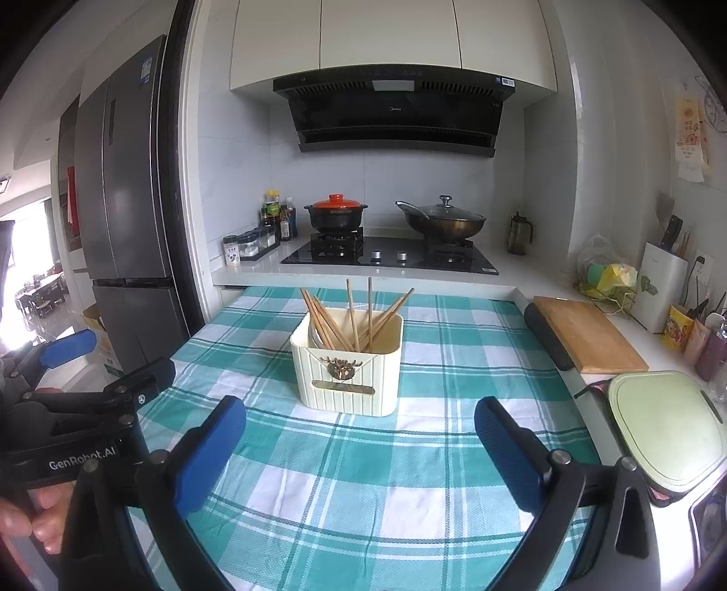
Find the distance between the cream utensil box at <347, 370> and the camera. Tell me briefly. 38.5 cm from the camera.
If you measured from the camera, would the teal checked cloth at <363, 478> or the wooden cutting board at <586, 334> be closer? Tell me briefly. Looks like the teal checked cloth.
How far into the scene is the spot at pixel <376, 130>, counting from the camera? Tell me briefly. About 101.0 cm.
How far is the spot at pixel <222, 158> from me, looking through this camera? Tell me briefly. Its depth is about 85.1 cm.
Would you say the spot at pixel <246, 96> lies more than 60 cm from where the camera is? Yes.
Depth estimate for the spot at pixel <505, 512>, please. Tell me briefly. 25.3 cm from the camera.
Could you check if the spot at pixel <171, 313> is closer to the camera than 60 cm? No.
